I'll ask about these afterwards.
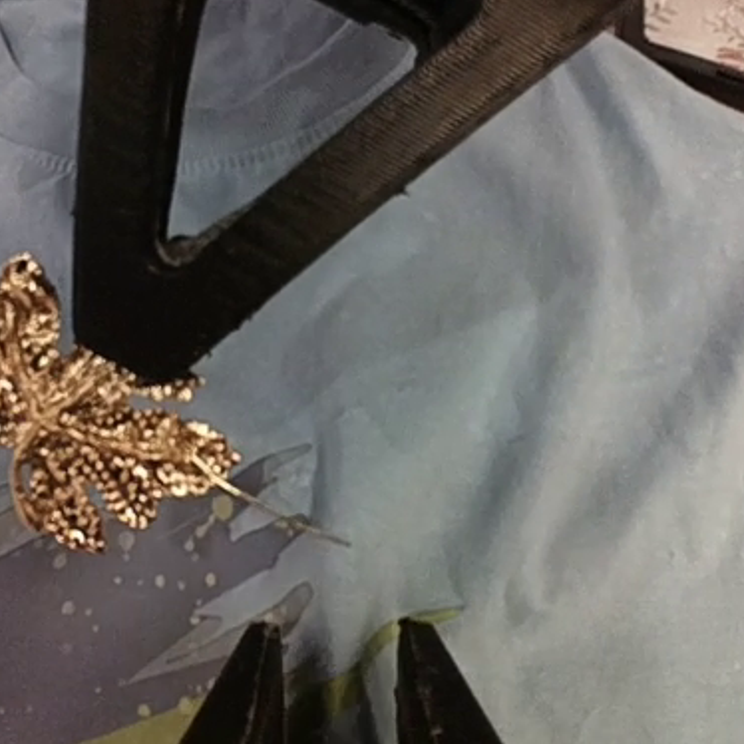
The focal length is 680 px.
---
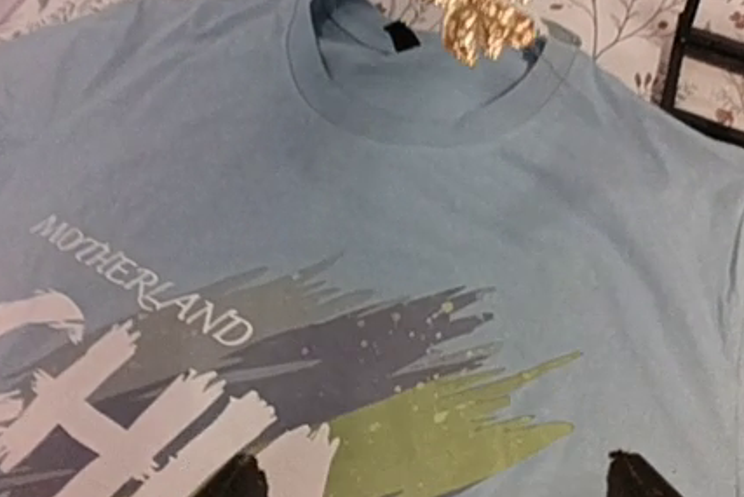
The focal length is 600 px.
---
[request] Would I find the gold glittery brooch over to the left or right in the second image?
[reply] right
